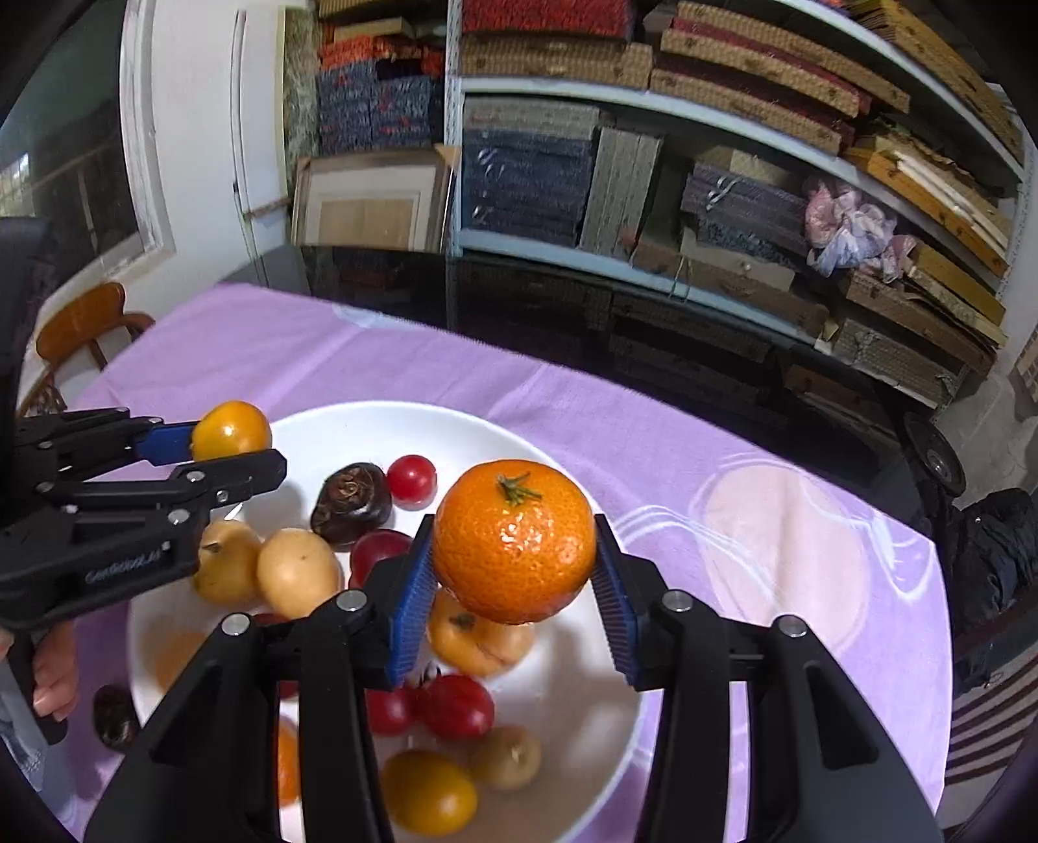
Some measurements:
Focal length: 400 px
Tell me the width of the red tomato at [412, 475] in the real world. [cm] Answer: 2.7 cm.
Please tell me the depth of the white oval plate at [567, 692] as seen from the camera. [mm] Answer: 149 mm.
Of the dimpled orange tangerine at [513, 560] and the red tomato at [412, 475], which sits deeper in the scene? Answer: The red tomato.
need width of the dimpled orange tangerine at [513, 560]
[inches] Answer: 1.7 in.
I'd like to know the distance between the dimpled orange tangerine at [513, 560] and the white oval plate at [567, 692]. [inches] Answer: 4.3 in.
